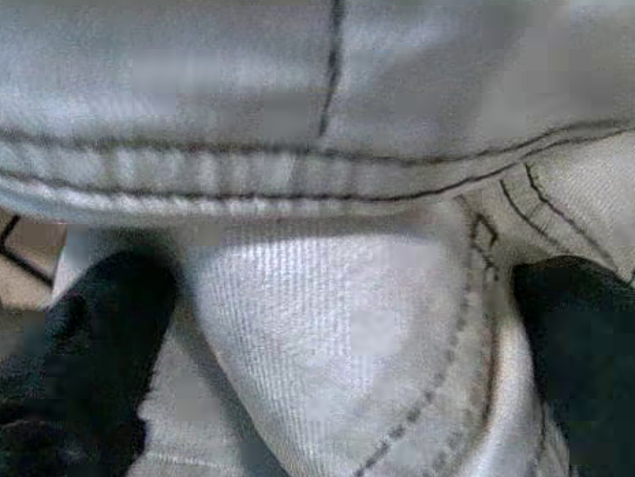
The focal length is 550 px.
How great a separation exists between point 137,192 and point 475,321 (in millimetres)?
56

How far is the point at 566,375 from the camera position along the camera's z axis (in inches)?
3.12

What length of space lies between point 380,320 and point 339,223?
0.017 meters

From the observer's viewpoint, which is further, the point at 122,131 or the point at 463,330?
the point at 463,330

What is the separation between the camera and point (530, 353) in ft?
0.284

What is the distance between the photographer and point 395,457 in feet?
0.257

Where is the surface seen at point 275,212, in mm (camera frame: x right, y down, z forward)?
(-5, -3, 64)

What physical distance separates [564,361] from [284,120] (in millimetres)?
53

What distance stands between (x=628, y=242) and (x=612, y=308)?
36 millimetres

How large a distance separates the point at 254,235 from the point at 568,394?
1.96 inches

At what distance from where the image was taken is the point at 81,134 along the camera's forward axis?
0.060 meters

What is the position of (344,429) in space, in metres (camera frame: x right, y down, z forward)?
(0.004, 0.028, 0.081)

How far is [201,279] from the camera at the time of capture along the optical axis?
0.079m

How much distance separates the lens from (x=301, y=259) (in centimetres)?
7.2

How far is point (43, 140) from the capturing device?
6.1 cm

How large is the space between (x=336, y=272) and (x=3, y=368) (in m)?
0.043

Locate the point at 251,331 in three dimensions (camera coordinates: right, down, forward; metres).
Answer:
(-0.010, 0.013, 0.079)

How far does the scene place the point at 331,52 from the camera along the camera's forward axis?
57 mm

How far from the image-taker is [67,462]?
0.196 feet
